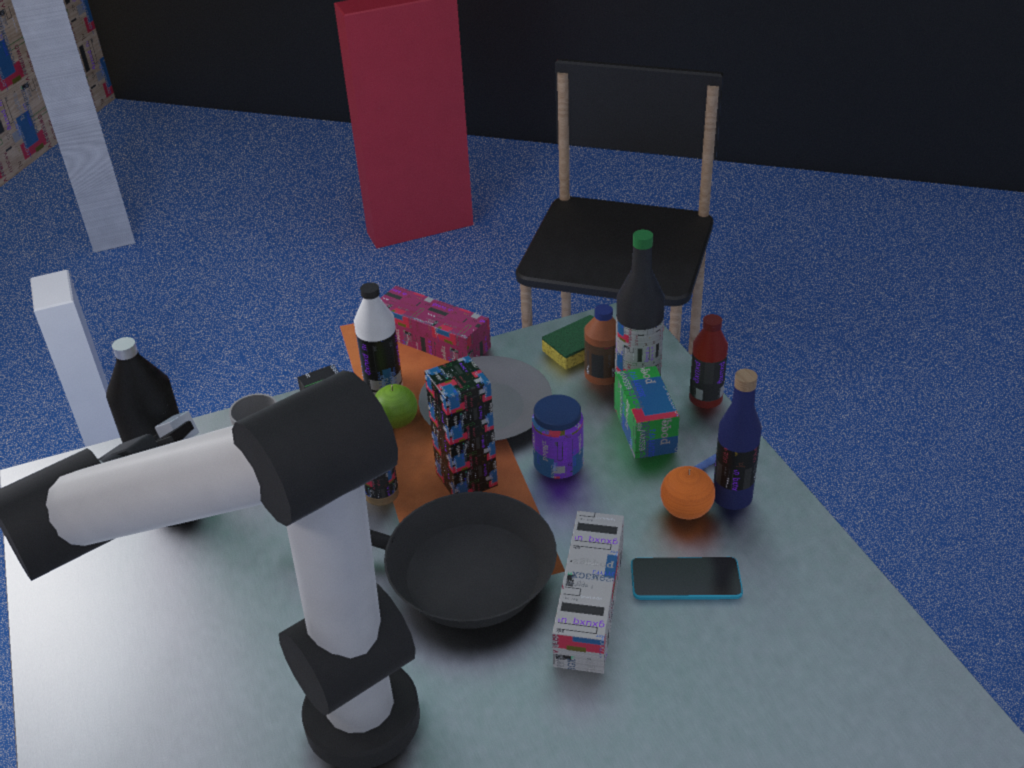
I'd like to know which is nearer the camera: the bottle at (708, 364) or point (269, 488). point (269, 488)
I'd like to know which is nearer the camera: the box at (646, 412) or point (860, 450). box at (646, 412)
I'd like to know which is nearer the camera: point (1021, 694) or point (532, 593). point (532, 593)
